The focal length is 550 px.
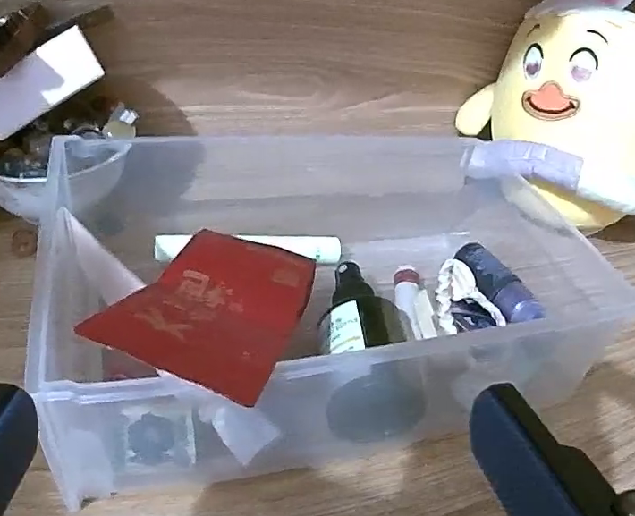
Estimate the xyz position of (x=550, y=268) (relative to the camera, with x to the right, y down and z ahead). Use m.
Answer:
(0.131, 0.007, 0.288)

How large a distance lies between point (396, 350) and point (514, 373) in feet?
0.248

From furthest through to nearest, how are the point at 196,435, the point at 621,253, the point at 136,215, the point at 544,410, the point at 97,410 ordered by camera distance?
the point at 621,253, the point at 136,215, the point at 544,410, the point at 196,435, the point at 97,410

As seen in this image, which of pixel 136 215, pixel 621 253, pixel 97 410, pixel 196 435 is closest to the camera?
pixel 97 410

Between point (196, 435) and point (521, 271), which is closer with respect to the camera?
point (196, 435)

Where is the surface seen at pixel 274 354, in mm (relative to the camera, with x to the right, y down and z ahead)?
(-13, 30, 168)

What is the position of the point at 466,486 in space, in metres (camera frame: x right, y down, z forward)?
(0.069, 0.102, 0.226)

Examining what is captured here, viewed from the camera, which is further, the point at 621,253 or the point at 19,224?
the point at 621,253

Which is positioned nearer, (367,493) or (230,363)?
(230,363)

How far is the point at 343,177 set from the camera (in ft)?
1.064

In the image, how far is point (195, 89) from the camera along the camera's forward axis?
377mm

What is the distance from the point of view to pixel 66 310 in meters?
0.197

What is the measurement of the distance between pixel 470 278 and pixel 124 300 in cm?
20.3

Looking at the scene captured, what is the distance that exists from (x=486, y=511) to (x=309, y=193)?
0.658 feet

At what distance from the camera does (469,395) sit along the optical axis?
0.737ft

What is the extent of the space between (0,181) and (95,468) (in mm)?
176

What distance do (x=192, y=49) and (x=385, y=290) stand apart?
0.210m

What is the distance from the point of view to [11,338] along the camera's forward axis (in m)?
0.244

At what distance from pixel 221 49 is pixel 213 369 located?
0.939 feet

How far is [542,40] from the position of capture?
1.198ft

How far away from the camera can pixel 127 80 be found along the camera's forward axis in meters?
0.354

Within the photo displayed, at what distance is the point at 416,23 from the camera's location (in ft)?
1.326

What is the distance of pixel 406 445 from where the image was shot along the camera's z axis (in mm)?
239
